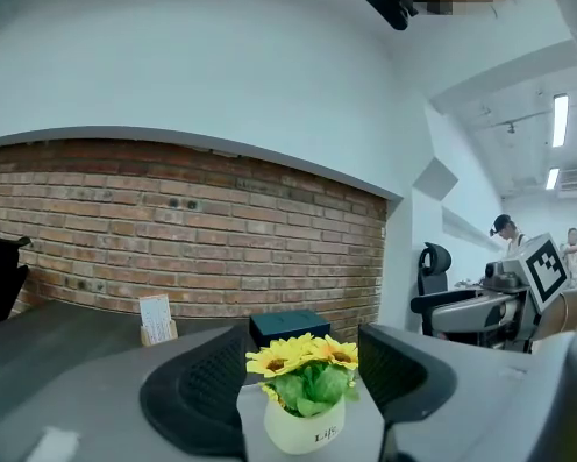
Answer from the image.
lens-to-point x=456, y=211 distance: 118.0 centimeters
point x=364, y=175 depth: 79.2 centimeters
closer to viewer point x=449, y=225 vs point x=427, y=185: Point x=427, y=185
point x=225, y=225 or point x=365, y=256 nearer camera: Point x=225, y=225
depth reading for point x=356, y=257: 90.6 centimeters
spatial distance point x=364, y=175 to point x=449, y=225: 136.8 centimeters
